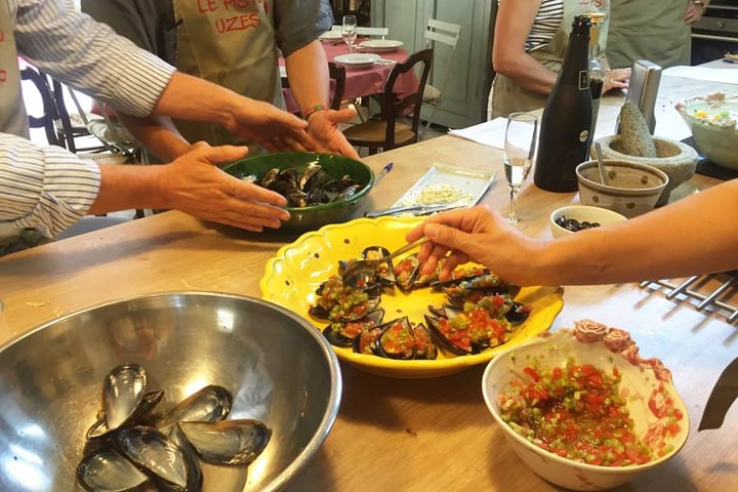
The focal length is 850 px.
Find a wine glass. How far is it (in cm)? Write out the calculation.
Location: (519, 157)
Opposite edges: (513, 223), (523, 113)
Span in the image = √((523 − 513)² + (223 − 113)²) = 110 px
Actual span ≈ 17.8 cm
Distance from the camera = focal length × actual span ÷ span in the image = 850 × 17.8 ÷ 110 = 137.5 cm
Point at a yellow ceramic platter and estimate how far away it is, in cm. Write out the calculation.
Location: (350, 244)
Opposite edges: (272, 258), (534, 336)
Span in the image = √((534 − 272)² + (336 − 258)²) = 273 px
Actual span ≈ 37.5 cm
Distance from the camera = focal length × actual span ÷ span in the image = 850 × 37.5 ÷ 273 = 116.8 cm
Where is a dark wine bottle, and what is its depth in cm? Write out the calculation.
Location: (566, 116)
Opposite edges: (554, 190), (584, 15)
Span in the image = √((584 − 554)² + (190 − 15)²) = 178 px
Actual span ≈ 29.5 cm
Distance from the camera = focal length × actual span ÷ span in the image = 850 × 29.5 ÷ 178 = 140.9 cm
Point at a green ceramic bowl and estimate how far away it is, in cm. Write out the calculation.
Location: (300, 165)
Opposite edges: (229, 164), (365, 198)
Span in the image = √((365 − 229)² + (198 − 164)²) = 140 px
Actual span ≈ 23.6 cm
Distance from the camera = focal length × actual span ÷ span in the image = 850 × 23.6 ÷ 140 = 143.3 cm
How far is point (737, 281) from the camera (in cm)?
118.6
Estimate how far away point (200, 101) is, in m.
1.476
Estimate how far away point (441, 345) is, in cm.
105.6
